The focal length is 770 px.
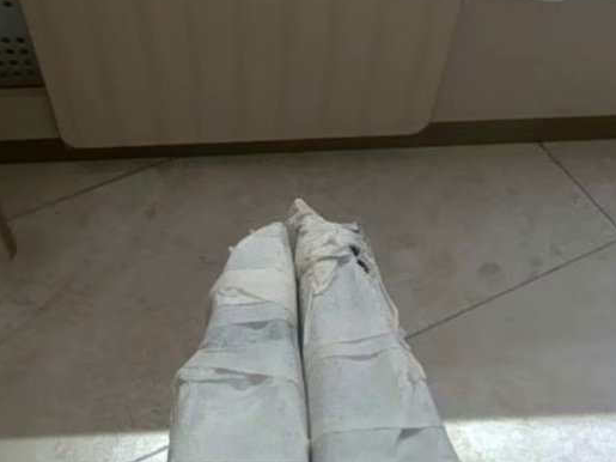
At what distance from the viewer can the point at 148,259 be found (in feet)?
2.81

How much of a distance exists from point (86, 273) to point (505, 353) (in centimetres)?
45.6

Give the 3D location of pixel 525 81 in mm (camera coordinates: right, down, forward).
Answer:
(235, -162, 887)

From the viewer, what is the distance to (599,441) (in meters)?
0.76

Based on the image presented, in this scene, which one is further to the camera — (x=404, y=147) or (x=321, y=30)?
(x=404, y=147)

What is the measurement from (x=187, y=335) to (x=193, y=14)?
1.060 ft

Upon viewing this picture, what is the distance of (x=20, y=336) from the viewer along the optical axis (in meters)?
0.79

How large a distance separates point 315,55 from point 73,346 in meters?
0.39

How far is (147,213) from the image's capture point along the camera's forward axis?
89.5 centimetres

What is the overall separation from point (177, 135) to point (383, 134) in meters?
0.24

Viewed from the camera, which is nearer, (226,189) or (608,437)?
(608,437)

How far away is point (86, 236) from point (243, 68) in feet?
0.86

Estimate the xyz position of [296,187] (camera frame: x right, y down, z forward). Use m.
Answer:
(-0.017, -0.051, 0.934)

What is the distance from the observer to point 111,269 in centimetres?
84.7

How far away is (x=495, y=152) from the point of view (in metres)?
0.97

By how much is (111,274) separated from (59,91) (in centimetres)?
20.4

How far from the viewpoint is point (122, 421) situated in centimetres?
74.3

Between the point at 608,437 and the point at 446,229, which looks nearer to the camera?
the point at 608,437

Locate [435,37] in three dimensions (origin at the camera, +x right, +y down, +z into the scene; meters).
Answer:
(0.125, -0.192, 0.803)

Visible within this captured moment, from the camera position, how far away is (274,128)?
889 millimetres

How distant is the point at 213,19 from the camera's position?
2.477ft
